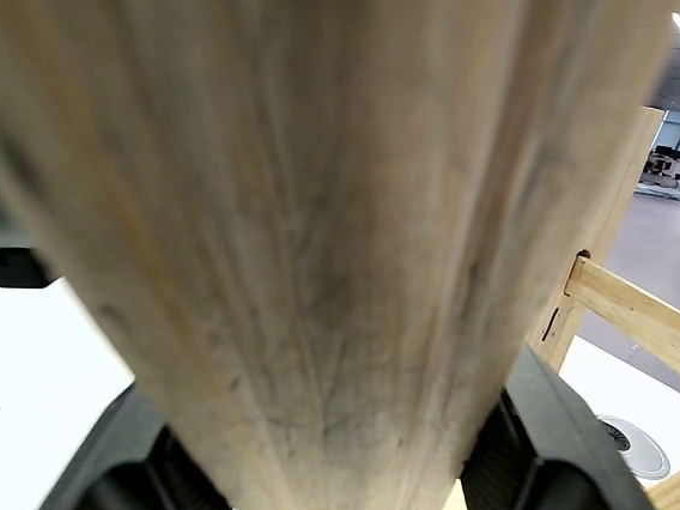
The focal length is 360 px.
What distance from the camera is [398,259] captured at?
0.051 m

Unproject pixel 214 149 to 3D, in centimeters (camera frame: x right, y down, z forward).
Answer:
(-1.7, -1.4, 5.0)

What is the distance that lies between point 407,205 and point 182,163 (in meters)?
0.032

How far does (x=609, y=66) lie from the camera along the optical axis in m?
0.063

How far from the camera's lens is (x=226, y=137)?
50mm

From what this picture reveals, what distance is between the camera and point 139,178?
4.3 cm

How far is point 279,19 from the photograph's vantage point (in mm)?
54

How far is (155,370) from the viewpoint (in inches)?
2.33

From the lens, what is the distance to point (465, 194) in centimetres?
5.3

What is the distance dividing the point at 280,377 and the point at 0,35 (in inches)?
2.52

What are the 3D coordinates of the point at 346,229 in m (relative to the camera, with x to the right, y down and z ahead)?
(0.001, -0.003, 0.048)

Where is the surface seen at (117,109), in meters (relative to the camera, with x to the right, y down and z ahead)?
(-0.028, -0.018, 0.046)

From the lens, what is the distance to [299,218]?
4.6 cm

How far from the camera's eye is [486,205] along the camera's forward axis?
0.174ft

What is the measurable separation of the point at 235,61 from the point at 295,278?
0.030m

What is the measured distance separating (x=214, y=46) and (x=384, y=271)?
4.1cm

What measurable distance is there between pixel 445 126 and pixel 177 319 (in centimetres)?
4.6

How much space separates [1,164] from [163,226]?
1.19 inches
